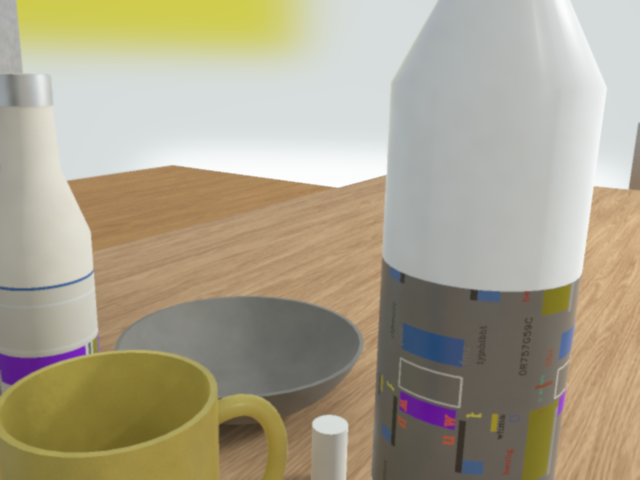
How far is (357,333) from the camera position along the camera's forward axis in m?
0.48

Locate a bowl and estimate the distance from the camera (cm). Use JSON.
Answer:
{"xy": [256, 346], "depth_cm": 53.5}

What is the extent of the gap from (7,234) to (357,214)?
0.77 meters

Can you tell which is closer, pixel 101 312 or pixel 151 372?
pixel 151 372

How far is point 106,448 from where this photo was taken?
1.050ft

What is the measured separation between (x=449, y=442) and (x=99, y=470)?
5.52 inches

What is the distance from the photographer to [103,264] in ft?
2.57

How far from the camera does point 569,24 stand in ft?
0.80

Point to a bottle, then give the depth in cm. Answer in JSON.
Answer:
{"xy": [39, 240], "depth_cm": 35.6}

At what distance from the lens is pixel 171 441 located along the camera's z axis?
241mm

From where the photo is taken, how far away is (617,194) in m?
1.33

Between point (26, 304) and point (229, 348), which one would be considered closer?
point (26, 304)

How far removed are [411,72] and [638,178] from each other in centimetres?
304.0

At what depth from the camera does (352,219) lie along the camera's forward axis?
1051 mm

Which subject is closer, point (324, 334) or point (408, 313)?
point (408, 313)

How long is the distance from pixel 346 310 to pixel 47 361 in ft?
1.10

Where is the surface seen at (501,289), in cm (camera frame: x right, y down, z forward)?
(7.1, 1.9, 25.0)

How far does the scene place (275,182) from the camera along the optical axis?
18.391 feet

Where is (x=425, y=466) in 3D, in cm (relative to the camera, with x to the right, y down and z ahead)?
(4.6, 9.9, 27.9)
